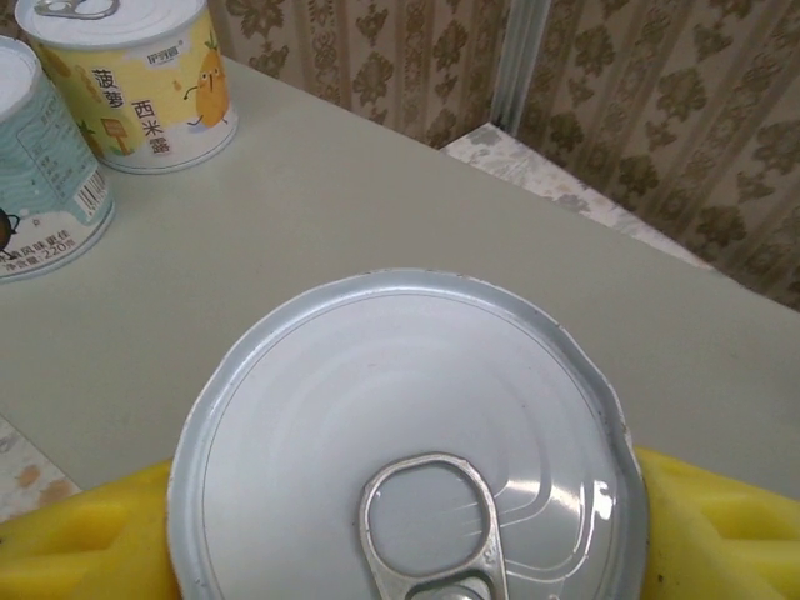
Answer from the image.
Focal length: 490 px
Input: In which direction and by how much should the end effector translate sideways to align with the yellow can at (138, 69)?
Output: Left by 11.1 centimetres.
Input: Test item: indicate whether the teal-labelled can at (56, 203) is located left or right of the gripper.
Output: Left.
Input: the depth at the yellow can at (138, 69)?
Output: 19.6 centimetres.
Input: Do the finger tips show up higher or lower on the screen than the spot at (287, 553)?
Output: Higher.
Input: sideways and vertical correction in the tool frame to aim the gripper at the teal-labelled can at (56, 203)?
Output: Left by 13.7 centimetres and up by 2.4 centimetres.
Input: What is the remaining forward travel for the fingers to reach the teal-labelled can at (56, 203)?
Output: 11.5 centimetres.
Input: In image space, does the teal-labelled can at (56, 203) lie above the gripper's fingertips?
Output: Yes.
